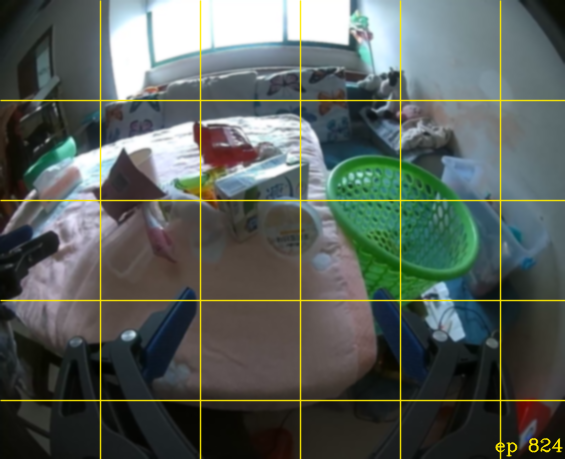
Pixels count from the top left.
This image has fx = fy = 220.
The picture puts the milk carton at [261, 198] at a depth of 22.6 cm.
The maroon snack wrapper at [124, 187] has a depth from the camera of 20.4 cm.
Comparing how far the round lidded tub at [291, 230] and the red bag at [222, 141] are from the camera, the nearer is the round lidded tub.
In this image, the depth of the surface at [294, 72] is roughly 102.4 cm.
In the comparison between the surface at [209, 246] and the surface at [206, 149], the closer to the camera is the surface at [209, 246].
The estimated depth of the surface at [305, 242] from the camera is 21.7 cm.
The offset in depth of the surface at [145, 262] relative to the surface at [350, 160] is -16.4 cm.
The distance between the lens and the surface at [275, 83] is 104.4 cm.
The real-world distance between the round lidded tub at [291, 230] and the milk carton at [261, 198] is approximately 4.6 cm.
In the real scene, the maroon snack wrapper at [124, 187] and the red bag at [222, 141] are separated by 15.9 cm, point to point.
